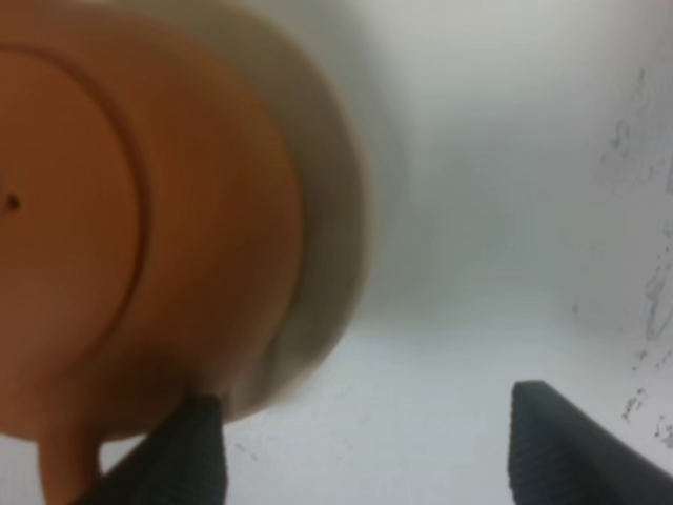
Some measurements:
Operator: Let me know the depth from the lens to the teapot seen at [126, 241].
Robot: The depth is 10.2cm.
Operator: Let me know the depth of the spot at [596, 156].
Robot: The depth is 15.2cm.
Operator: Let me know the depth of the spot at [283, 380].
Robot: The depth is 17.1cm.
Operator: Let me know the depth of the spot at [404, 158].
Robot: The depth is 15.9cm.
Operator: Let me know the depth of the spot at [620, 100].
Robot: The depth is 15.0cm.
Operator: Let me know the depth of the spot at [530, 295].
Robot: The depth is 15.8cm.
